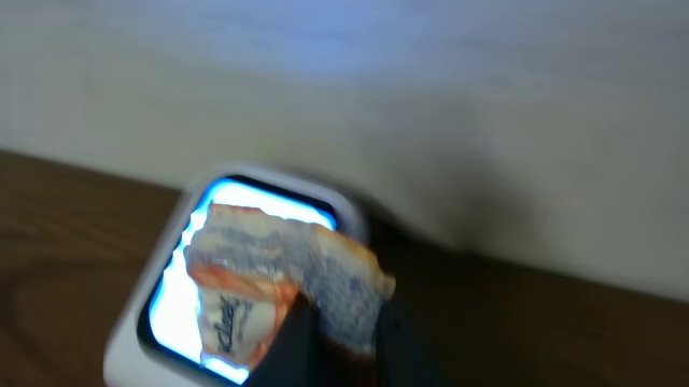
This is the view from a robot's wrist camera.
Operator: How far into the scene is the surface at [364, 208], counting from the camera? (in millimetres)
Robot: It's 233 millimetres away.
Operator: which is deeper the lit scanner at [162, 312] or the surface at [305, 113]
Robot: The surface at [305, 113] is further.
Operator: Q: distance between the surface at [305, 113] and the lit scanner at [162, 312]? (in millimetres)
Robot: The distance is about 116 millimetres.
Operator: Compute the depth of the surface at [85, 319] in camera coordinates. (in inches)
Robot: It's about 8.5 inches away.
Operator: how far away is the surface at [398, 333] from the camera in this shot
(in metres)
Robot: Its depth is about 0.068 metres.
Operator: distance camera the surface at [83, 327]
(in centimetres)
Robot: 21.2 centimetres.
